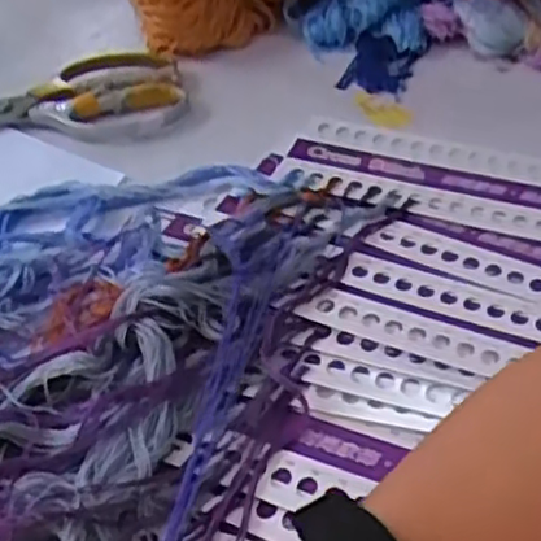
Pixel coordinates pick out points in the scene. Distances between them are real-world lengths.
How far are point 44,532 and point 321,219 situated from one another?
0.846 ft

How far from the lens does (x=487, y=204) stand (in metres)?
0.549

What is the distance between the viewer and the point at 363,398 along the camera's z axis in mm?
441

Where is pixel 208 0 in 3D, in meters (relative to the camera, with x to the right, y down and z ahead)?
(-0.049, -0.214, 0.686)

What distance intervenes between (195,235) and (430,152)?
7.07 inches

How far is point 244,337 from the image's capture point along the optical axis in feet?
1.513

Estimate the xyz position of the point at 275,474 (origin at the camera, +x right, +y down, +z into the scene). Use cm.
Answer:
(0.3, 9.8, 41.1)

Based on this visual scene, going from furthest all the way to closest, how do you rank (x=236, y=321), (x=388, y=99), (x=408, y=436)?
(x=388, y=99) > (x=236, y=321) > (x=408, y=436)

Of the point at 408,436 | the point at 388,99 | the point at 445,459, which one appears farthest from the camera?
the point at 388,99

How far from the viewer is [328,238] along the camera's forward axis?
1.746ft

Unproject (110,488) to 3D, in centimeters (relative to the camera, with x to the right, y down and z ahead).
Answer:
(-7.1, 9.8, 38.6)

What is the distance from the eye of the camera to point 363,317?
0.476 m

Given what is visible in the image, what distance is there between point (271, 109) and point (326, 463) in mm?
323

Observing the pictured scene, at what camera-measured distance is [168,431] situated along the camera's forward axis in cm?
41.9

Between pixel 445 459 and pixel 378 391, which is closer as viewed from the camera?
pixel 445 459

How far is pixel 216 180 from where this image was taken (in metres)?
0.574

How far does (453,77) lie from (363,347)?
1.061 ft

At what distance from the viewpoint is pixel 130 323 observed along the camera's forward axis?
0.452 m

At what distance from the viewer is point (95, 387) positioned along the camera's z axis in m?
0.442

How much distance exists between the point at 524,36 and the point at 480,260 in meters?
0.252

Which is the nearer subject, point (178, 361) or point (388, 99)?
point (178, 361)

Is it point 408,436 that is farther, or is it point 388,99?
point 388,99

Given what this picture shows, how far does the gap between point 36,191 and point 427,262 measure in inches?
10.44
